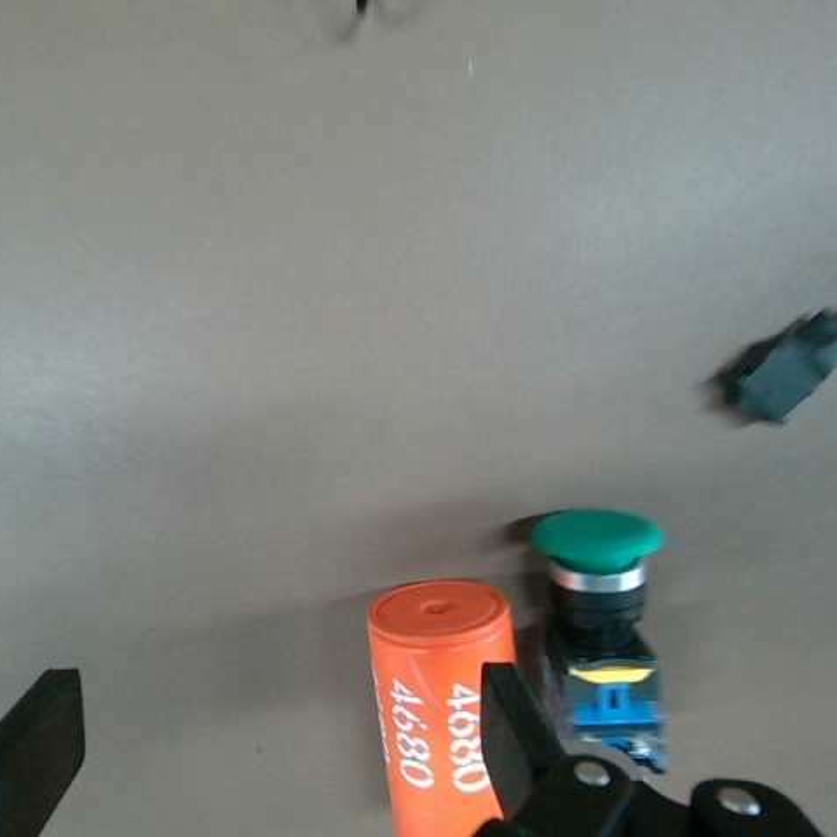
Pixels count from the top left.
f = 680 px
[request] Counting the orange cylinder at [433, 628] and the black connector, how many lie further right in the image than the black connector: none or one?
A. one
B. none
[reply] B
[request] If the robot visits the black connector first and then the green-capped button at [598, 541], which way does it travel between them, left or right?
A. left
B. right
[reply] A
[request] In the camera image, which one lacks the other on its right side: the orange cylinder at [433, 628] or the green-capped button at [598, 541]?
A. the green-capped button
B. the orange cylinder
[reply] A
